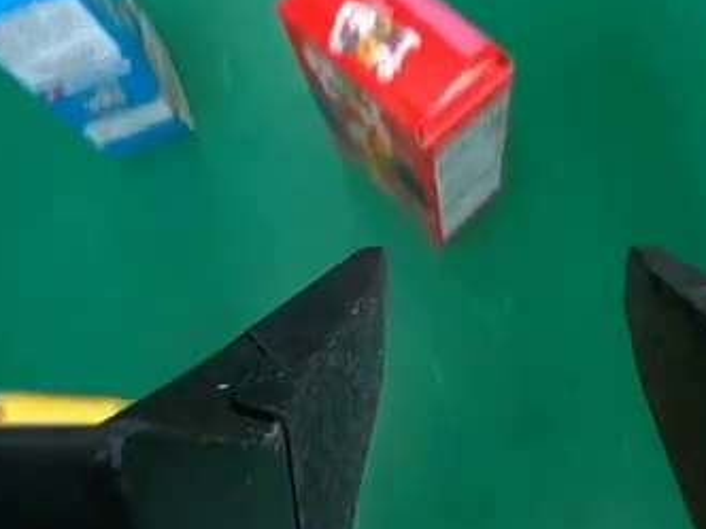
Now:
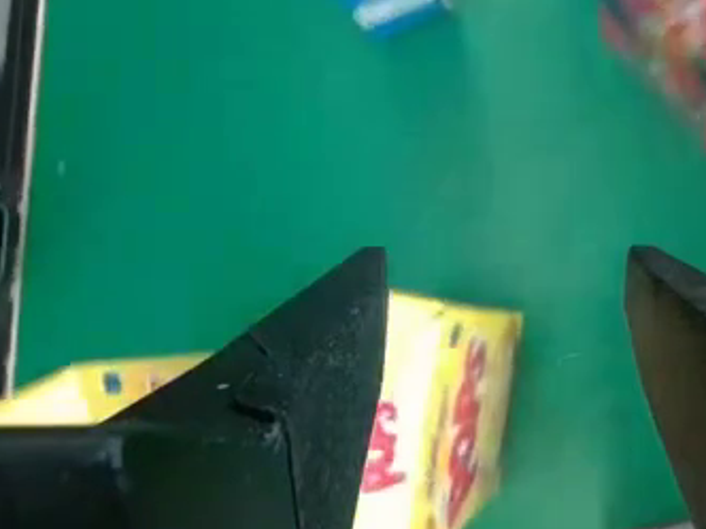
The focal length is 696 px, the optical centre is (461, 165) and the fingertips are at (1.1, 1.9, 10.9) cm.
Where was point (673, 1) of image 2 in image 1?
[362, 107]
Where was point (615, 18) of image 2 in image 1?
[333, 128]
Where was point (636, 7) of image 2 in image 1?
[343, 116]
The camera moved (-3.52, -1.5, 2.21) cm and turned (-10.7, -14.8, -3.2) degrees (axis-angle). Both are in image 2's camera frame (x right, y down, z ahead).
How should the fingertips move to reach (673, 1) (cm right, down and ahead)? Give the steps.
Match in image 1: (362, 107)
Lens distortion: small
Without the rotation = (362, 107) rotated by (10.7, 14.8, 3.2) degrees = (550, -28)
Disparity in x = 550 - 673 = -123 px
Pixels from centre = 550 - 461 = 89 px
Depth = (focal length × move right - pixels from centre × move ahead) / disparity = (696 × (-3.52) - 89 × 2.21) / (-123) = (-2449.92 - 196.69) / (-123) = -2646.61 / (-123) = 21.5 cm
Right of the camera = (x - centre x) × depth / focal length = (673 - 461) × 21.5 / 696 = 6.5 cm
Down from the camera = (y - centre y) × depth / focal length = (1 - 165) × 21.5 / 696 = -5.1 cm
Offset = (right, down, depth) - fingertips = (6.5, -5.1, 21.5) - (1.1, 1.9, 10.9) = (5.4, -7.0, 10.6) cm
Is that point where the fingertips would close? no
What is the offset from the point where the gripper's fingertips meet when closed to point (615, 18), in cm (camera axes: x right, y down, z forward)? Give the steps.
Match in image 1: (333, 128)
Lens distortion: small
Without the rotation = (333, 128) rotated by (10.7, 14.8, 3.2) degrees = (520, -7)
Disparity in x = 520 - 615 = -95 px
Pixels from centre = 520 - 461 = 59 px
Depth = (focal length × move right - pixels from centre × move ahead) / disparity = (696 × (-3.52) - 59 × 2.21) / (-95) = (-2449.92 - 130.39) / (-95) = -2580.31 / (-95) = 27.2 cm
Right of the camera = (x - centre x) × depth / focal length = (615 - 461) × 27.2 / 696 = 6.0 cm
Down from the camera = (y - centre y) × depth / focal length = (18 - 165) × 27.2 / 696 = -5.7 cm
Offset = (right, down, depth) - fingertips = (6.0, -5.7, 27.2) - (1.1, 1.9, 10.9) = (4.9, -7.6, 16.3) cm
Is that point where the fingertips would close? no
